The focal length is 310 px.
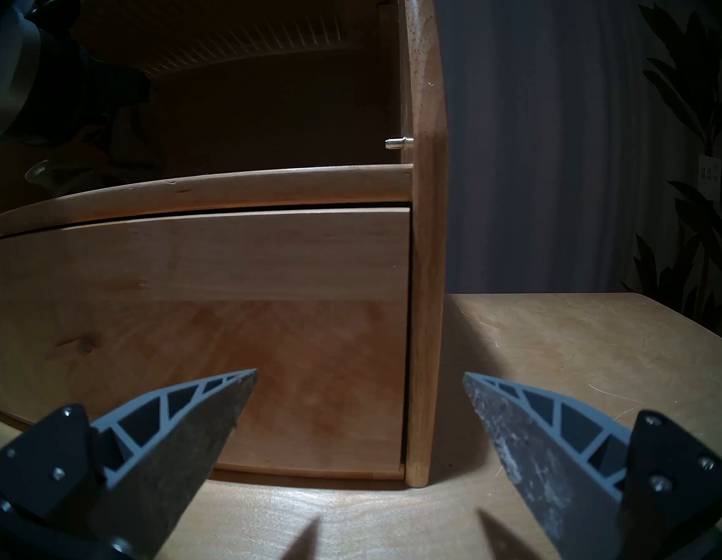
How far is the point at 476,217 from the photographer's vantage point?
960mm

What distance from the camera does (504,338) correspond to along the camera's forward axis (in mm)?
335

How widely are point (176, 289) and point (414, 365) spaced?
0.373 ft

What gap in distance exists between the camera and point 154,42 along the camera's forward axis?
0.250 meters

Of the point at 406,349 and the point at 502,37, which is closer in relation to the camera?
the point at 406,349

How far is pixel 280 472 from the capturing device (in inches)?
6.57

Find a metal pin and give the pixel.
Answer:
[396, 141]

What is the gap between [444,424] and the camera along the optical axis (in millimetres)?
212

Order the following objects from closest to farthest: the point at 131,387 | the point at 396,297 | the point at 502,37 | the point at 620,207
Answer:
the point at 396,297 < the point at 131,387 < the point at 502,37 < the point at 620,207

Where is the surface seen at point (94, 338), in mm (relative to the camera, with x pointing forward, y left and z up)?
(141, 140, -30)

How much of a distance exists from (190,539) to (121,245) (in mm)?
149

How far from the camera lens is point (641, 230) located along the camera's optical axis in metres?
0.955

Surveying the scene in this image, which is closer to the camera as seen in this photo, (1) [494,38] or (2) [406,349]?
(2) [406,349]

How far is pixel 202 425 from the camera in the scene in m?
0.075

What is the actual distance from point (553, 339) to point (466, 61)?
0.885 meters

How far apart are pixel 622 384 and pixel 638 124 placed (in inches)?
44.78

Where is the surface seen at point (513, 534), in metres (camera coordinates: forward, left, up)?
(0.128, -0.077, -0.127)

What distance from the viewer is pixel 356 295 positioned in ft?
0.424
